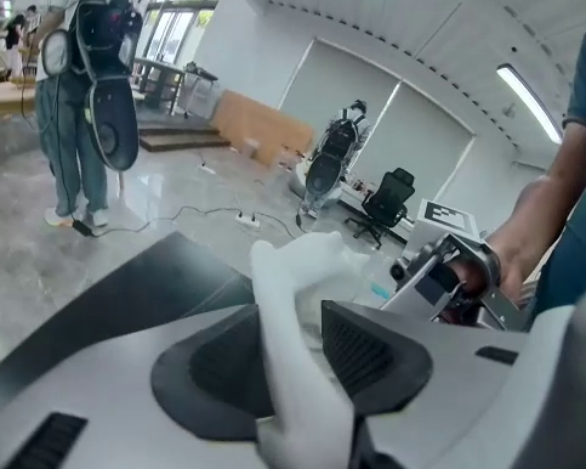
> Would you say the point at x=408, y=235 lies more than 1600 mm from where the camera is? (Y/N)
Y
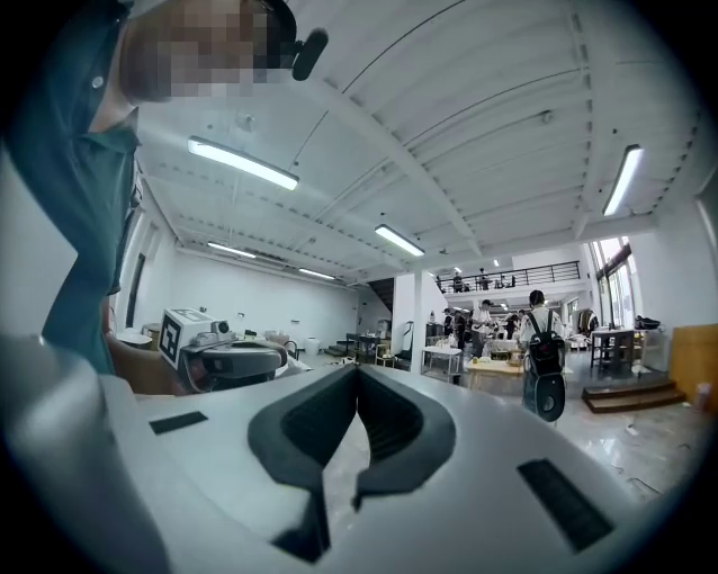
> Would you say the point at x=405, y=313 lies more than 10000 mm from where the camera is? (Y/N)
N
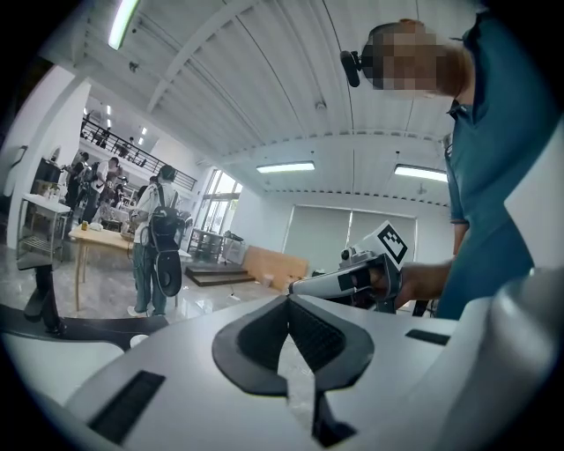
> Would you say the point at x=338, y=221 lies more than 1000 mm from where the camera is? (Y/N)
Y
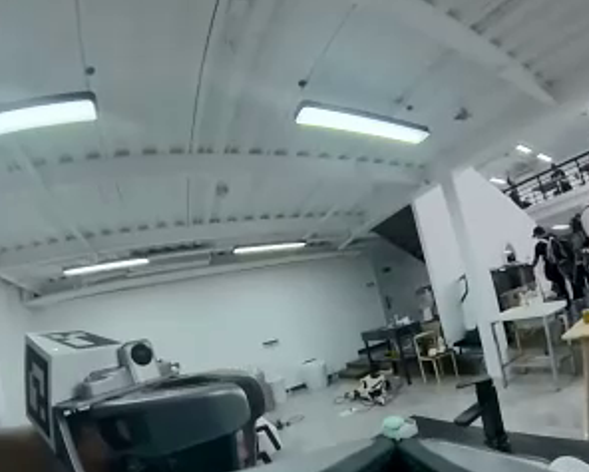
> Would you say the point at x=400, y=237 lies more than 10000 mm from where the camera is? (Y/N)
N
